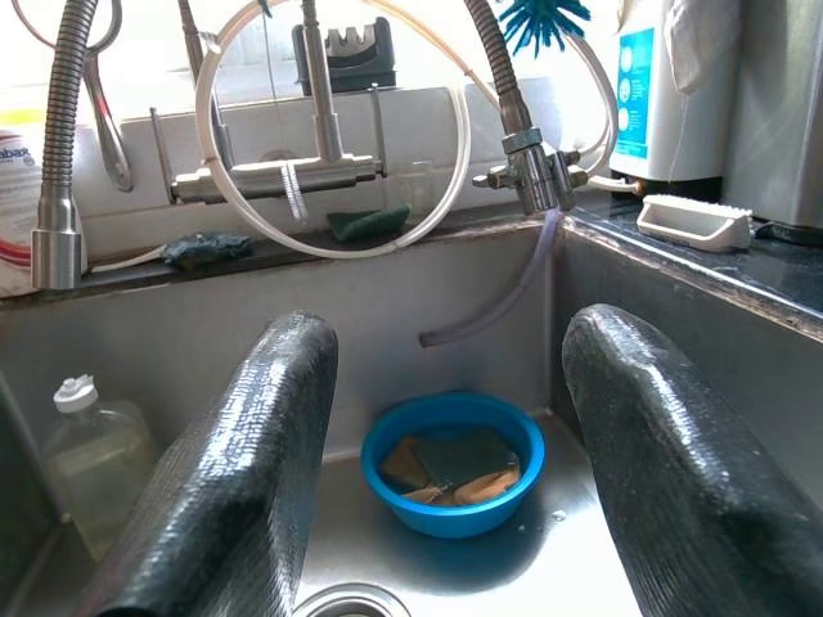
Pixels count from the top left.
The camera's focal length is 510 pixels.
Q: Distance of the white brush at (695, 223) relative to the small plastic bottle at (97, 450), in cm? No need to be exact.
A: Around 49 cm
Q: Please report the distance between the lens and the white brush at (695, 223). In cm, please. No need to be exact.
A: Around 36 cm
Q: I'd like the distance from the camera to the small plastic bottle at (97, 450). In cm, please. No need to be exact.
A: Around 41 cm
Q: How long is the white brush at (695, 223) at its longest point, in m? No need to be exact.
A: Around 0.08 m
